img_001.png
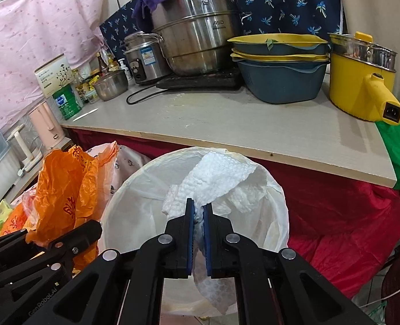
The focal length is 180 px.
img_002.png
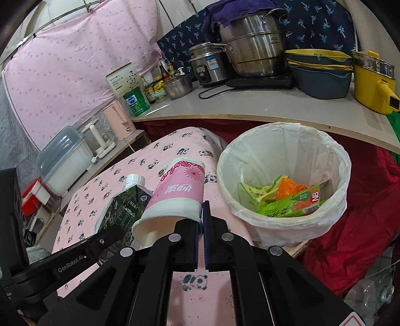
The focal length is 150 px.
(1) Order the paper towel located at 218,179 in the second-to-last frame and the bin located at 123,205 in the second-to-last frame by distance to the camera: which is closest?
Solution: The nearer one is the paper towel.
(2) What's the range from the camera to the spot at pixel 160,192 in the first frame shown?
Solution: About 13.1 inches.
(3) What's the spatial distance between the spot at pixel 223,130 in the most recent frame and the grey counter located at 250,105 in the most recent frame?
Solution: Approximately 5.4 inches.
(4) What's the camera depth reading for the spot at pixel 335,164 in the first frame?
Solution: Roughly 7.5 inches.
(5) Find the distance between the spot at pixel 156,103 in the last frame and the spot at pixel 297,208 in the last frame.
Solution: Roughly 43.4 inches.
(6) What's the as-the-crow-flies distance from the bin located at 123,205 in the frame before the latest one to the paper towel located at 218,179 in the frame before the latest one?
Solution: Best guess: 8.1 inches.
